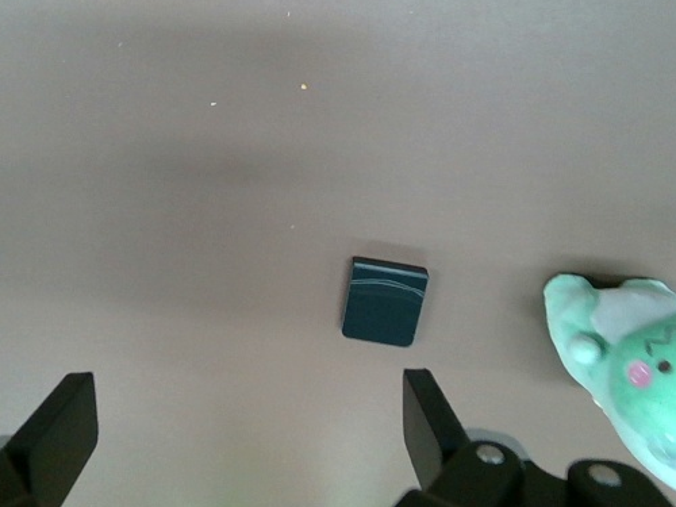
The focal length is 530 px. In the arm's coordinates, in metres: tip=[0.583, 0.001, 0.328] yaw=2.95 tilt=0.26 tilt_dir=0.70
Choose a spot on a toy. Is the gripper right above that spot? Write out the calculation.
Toy: pixel (640, 365)
Where the gripper would land: (329, 142)
Error right in the picture ≈ 0.222 m
Error up in the picture ≈ -0.116 m
Picture right, in the arm's axes = (cos(yaw), sin(yaw)) = (cos(2.95), sin(2.95)) = (-0.982, 0.190)
Picture up, in the arm's axes = (-sin(yaw), cos(yaw)) = (-0.190, -0.982)
Move = error right * picture right + error up * picture up = 0.222 * (-0.982, 0.190) + (-0.116) * (-0.190, -0.982) = (-0.196, 0.156) m
Goal = tip + move = (0.583, 0.001) + (-0.196, 0.156) = (0.387, 0.157) m
Distance to move = sqrt((-0.196)^2 + 0.156^2) = 0.251 m
Lined up (within 0.02 m)? 0.251 >= 0.02, so no
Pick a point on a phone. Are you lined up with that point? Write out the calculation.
Phone: pixel (384, 300)
Where the gripper would land: (329, 142)
Error right in the picture ≈ 0.057 m
Error up in the picture ≈ -0.152 m
Picture right, in the arm's axes = (cos(yaw), sin(yaw)) = (cos(2.95), sin(2.95)) = (-0.982, 0.190)
Picture up, in the arm's axes = (-sin(yaw), cos(yaw)) = (-0.190, -0.982)
Move = error right * picture right + error up * picture up = 0.057 * (-0.982, 0.190) + (-0.152) * (-0.190, -0.982) = (-0.027, 0.160) m
Goal = tip + move = (0.583, 0.001) + (-0.027, 0.160) = (0.556, 0.161) m
Distance to move = sqrt((-0.027)^2 + 0.160^2) = 0.162 m
Lined up (within 0.02 m)? 0.162 >= 0.02, so no
